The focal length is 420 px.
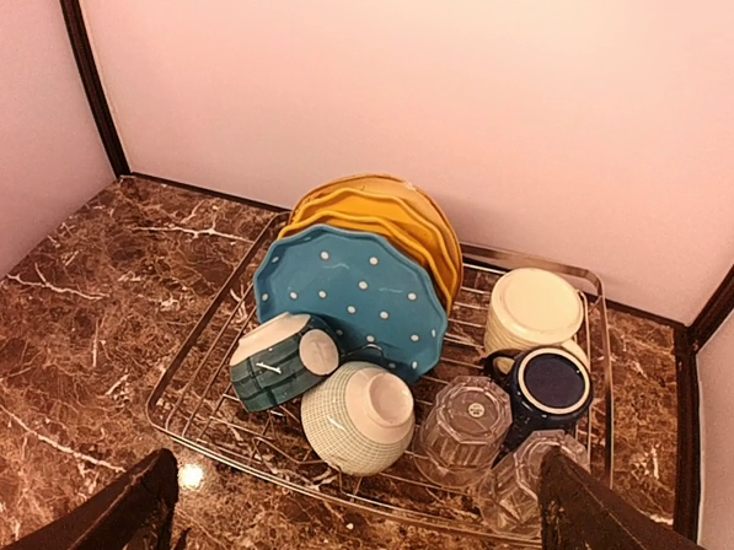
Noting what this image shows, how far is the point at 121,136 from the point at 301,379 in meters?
0.789

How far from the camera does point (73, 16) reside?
1.923 feet

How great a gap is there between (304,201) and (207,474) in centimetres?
30.9

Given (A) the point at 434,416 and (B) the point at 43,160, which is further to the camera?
(B) the point at 43,160

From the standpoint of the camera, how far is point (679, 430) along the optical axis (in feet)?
1.323

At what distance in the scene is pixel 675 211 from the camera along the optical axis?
0.445m

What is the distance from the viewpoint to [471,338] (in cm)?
51.8

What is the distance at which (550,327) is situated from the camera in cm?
38.9

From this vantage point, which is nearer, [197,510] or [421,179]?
[197,510]

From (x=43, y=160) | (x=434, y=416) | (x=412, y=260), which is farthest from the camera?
(x=43, y=160)

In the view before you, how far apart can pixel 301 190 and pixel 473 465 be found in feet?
1.704

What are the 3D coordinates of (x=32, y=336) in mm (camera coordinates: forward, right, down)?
(505, -517, 99)

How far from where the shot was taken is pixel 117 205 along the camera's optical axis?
2.435 feet

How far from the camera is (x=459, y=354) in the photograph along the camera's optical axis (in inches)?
19.70

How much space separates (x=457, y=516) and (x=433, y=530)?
0.095 feet

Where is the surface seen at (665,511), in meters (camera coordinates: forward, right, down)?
(0.336, 0.333, 0.263)

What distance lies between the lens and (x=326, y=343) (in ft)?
1.220

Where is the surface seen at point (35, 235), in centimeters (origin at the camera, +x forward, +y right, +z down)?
(68.6, -69.0, -8.1)

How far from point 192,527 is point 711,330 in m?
0.736

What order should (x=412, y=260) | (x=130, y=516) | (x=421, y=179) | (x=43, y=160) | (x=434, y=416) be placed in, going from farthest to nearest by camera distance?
(x=43, y=160) → (x=421, y=179) → (x=412, y=260) → (x=434, y=416) → (x=130, y=516)

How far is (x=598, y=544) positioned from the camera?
64 millimetres

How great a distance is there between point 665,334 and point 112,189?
1.061 metres

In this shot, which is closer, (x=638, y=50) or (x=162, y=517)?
(x=162, y=517)
